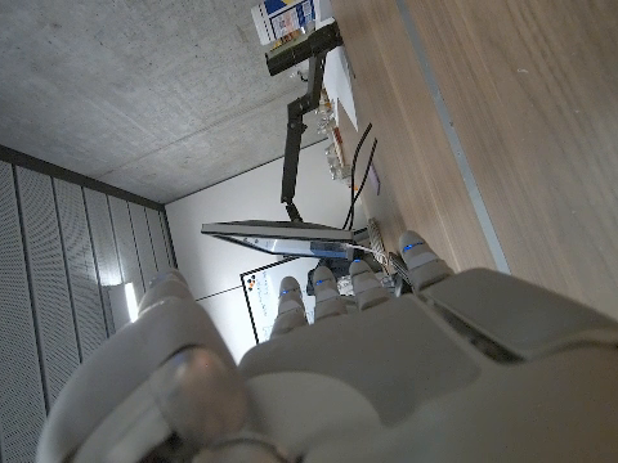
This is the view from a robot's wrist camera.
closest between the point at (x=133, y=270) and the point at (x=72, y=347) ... point at (x=72, y=347)
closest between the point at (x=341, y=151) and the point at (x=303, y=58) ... point at (x=303, y=58)
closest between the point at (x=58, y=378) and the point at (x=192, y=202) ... point at (x=58, y=378)
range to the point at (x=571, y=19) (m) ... 0.16
